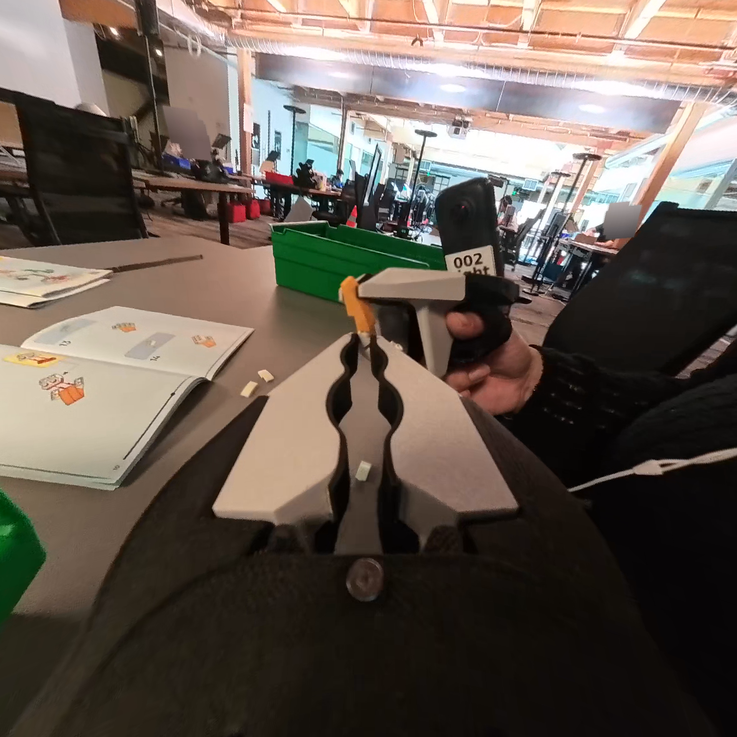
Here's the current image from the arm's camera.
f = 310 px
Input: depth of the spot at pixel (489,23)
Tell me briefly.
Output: Maybe 4461 millimeters.
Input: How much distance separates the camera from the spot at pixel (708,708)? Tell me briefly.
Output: The camera is 119 millimeters from the spot at pixel (708,708).
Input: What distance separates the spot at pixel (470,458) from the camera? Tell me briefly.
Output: It's about 76 millimeters away.
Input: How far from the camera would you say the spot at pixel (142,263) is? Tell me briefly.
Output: The camera is 546 millimeters from the spot at pixel (142,263).
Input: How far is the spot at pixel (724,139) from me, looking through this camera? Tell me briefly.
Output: Its depth is about 4586 millimeters.
